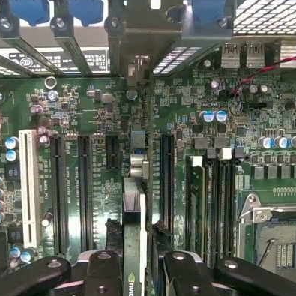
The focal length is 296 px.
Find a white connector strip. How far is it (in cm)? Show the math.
Pixel: (27, 190)
Opposite edges: (27, 129), (33, 247)
Span in the image = sqrt((33 - 27)^2 + (247 - 129)^2) = 118 px
Physical span: about 8.6 cm
Depth = focal length * physical span / span in the image = 296 * 8.6 / 118 = 21.6 cm
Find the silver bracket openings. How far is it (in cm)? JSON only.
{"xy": [142, 28], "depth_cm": 11.2}
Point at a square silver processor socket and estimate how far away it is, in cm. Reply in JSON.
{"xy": [288, 238], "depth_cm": 23.1}
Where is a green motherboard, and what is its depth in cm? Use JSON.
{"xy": [101, 107], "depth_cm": 22.0}
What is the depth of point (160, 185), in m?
0.224
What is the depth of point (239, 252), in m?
0.231
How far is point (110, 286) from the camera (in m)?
0.084
